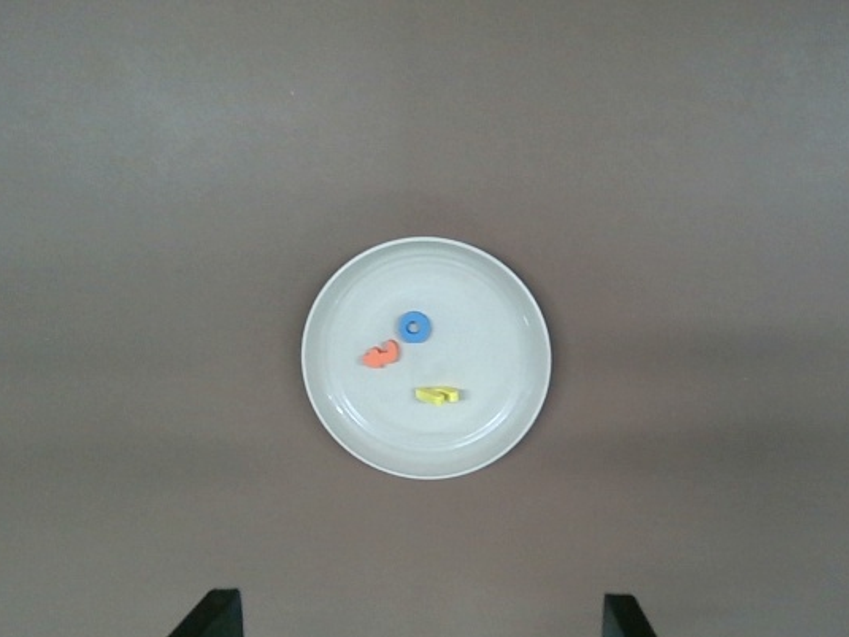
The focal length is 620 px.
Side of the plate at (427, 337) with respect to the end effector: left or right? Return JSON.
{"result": "left"}
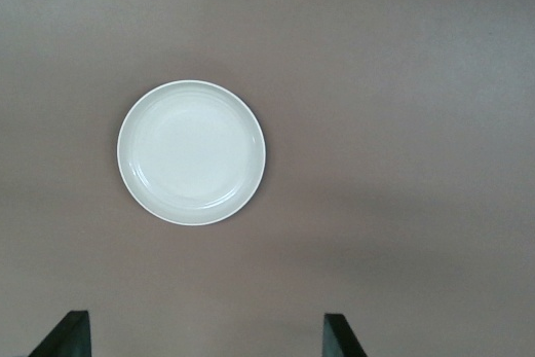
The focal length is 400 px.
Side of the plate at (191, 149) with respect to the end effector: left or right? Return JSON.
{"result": "left"}
